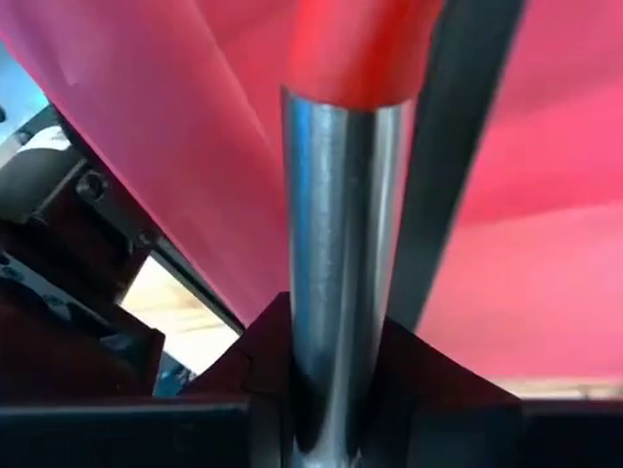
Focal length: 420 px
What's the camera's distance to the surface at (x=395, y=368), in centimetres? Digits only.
6.9
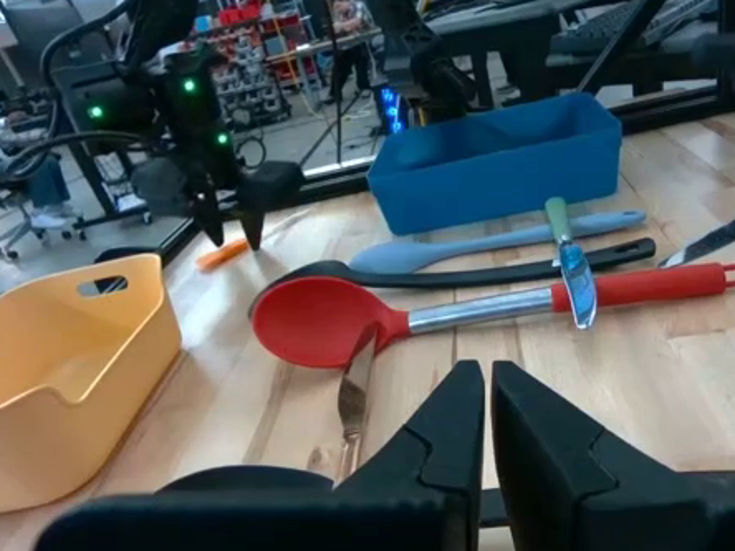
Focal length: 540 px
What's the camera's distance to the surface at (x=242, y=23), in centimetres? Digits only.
479.5
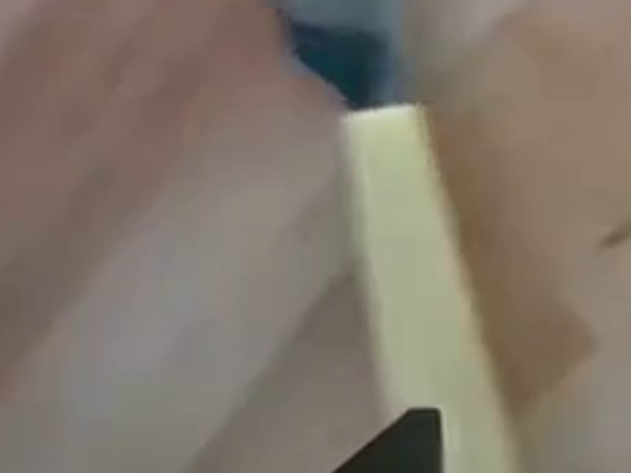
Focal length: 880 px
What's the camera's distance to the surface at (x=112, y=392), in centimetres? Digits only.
14.8
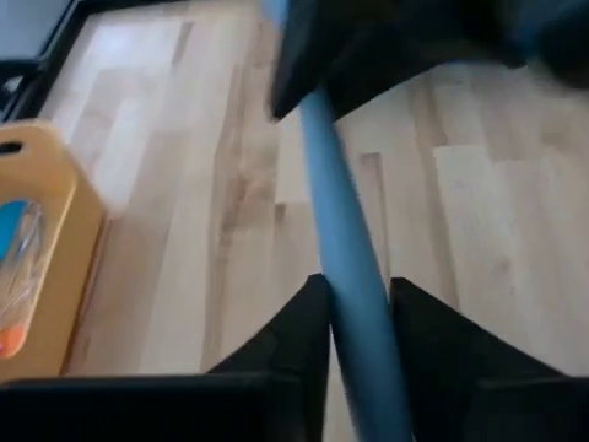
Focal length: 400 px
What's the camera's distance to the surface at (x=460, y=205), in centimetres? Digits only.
29.0
